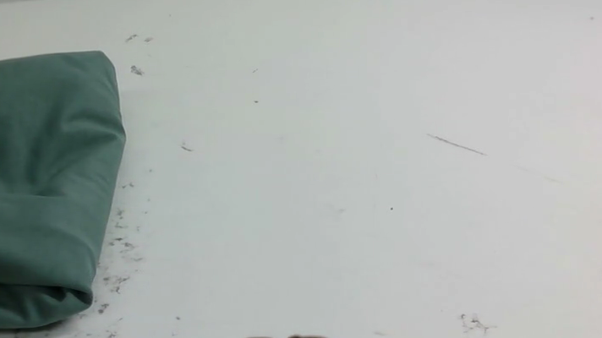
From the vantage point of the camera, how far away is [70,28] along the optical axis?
621mm

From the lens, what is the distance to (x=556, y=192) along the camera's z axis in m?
0.420

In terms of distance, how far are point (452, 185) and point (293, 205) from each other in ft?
0.289

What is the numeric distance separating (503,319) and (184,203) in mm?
171

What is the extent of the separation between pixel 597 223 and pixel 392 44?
234 mm

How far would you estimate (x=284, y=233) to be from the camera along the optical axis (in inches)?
15.19

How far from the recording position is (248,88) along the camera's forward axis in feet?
1.713

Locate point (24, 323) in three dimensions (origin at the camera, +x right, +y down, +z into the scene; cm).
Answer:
(-11.6, 6.5, 31.3)

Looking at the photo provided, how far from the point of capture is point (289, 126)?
0.478 m

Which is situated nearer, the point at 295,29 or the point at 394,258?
the point at 394,258

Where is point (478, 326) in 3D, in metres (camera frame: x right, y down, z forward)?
(0.076, 0.068, 0.334)

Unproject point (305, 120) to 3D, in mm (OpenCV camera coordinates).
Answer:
(3, -31, 484)

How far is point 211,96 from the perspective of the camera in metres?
0.511

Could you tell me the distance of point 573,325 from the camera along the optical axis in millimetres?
337

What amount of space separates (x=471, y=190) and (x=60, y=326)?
225mm

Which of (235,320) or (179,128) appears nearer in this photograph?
(235,320)

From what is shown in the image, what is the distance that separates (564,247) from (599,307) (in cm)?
4.1

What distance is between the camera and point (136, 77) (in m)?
0.536

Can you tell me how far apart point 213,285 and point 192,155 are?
0.383 feet

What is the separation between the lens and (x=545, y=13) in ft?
2.047
